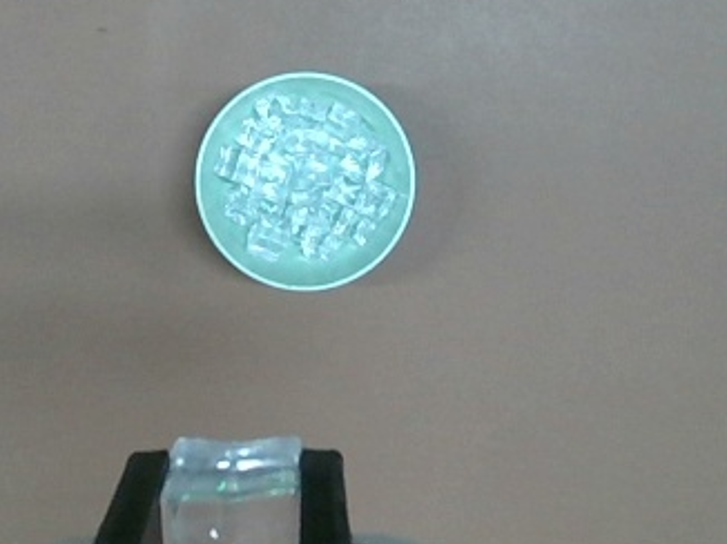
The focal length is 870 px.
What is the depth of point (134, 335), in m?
0.594
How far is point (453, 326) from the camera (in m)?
0.590
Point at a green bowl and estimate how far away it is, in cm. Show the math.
Position in the image: (206, 181)
Endpoints: (195, 181), (415, 181)
Apparent span = 415 − 195 = 220 px
Actual span ≈ 13.8 cm
Distance = focal length × actual span ÷ apparent span = 870 × 13.8 ÷ 220 = 54.6 cm
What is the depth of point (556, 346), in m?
0.591
